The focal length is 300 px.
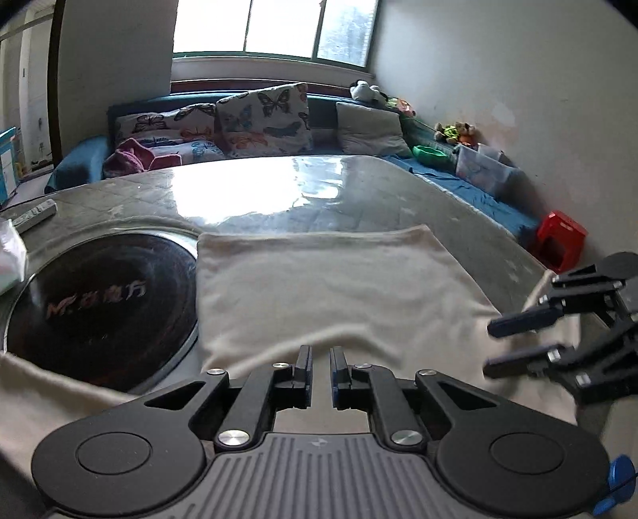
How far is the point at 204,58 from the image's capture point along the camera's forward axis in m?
1.773

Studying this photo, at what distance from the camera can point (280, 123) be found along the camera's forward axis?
169.0 centimetres

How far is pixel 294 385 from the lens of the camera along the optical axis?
0.101 metres

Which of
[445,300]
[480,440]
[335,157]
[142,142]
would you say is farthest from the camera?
[142,142]

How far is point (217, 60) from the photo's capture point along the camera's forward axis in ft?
6.012

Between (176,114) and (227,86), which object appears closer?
(176,114)

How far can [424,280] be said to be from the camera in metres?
0.301

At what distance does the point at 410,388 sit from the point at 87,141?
181.3 centimetres

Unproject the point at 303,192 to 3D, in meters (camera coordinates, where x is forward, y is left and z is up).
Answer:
(0.452, 0.027, 0.140)

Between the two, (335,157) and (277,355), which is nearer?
(277,355)

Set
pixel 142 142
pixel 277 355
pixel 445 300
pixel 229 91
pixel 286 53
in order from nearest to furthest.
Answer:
1. pixel 277 355
2. pixel 445 300
3. pixel 142 142
4. pixel 229 91
5. pixel 286 53

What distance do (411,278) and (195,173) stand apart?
40.3 centimetres

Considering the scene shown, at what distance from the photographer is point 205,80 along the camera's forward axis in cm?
167.9

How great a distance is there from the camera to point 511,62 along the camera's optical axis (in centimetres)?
137.2

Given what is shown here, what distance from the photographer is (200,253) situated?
0.280 m

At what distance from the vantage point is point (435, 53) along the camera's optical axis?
1.892 meters

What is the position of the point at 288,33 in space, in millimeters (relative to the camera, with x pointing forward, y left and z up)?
(2032, 298, 2330)

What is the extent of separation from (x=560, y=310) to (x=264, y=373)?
7.76 inches

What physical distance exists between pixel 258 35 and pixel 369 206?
2654mm

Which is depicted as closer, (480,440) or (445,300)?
(480,440)

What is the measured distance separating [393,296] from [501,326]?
0.108m

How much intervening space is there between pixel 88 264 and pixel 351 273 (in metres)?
0.290

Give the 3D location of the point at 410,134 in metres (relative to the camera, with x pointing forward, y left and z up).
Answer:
(2.240, -0.770, 1.266)
